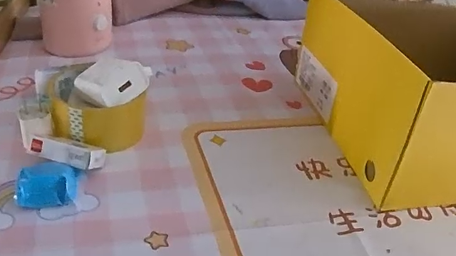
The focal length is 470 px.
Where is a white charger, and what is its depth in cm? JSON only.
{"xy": [112, 82], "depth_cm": 36.9}
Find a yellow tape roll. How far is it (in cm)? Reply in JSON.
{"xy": [109, 119], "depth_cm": 37.4}
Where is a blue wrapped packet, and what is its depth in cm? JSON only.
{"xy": [46, 186], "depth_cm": 32.7}
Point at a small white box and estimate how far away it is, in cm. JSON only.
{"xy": [65, 150], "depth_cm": 35.2}
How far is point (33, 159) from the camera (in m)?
0.381
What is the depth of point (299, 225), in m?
0.330
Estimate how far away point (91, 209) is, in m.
0.336
